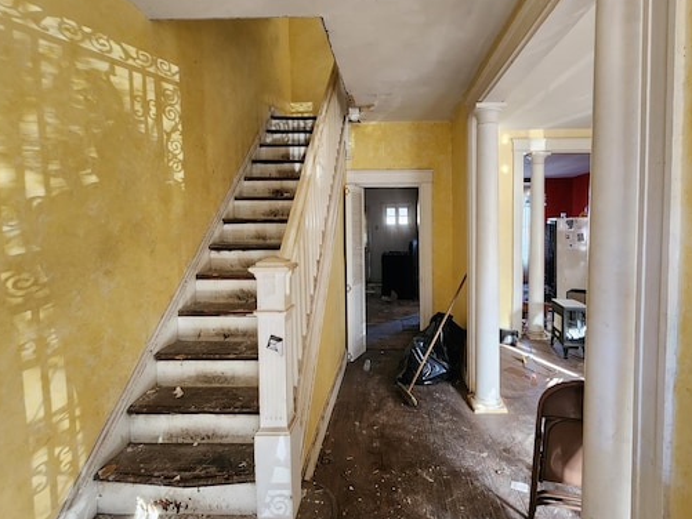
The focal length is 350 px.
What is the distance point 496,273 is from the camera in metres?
2.73

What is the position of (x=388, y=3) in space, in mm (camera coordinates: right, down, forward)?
(218, -1263, 1678)

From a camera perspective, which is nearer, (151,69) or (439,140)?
(151,69)

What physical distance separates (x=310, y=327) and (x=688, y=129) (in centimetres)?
186

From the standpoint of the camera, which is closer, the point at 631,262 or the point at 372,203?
the point at 631,262

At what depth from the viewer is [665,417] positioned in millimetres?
808

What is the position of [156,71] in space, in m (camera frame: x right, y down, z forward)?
(-1.08, -1.10, 2.12)

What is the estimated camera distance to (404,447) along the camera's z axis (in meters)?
2.45

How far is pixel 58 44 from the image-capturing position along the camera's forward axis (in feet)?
5.14

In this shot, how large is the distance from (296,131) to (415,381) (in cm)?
280

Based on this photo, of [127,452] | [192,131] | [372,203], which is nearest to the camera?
[127,452]

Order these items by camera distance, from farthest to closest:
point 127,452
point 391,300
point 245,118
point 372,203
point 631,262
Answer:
point 372,203 > point 391,300 > point 245,118 > point 127,452 > point 631,262

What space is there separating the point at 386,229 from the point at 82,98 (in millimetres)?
7347

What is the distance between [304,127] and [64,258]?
9.04 ft

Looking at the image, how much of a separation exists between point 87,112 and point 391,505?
8.09 feet

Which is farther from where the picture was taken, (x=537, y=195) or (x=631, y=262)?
(x=537, y=195)

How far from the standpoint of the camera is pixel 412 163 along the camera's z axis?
3.83 meters

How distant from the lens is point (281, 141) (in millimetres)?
3780

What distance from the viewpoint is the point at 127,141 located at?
1.94 meters

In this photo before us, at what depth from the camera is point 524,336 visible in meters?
4.45

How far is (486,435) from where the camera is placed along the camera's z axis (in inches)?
98.4

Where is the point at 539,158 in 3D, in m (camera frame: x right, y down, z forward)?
(2.40, -1.26, 4.11)

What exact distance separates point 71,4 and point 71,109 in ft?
1.48
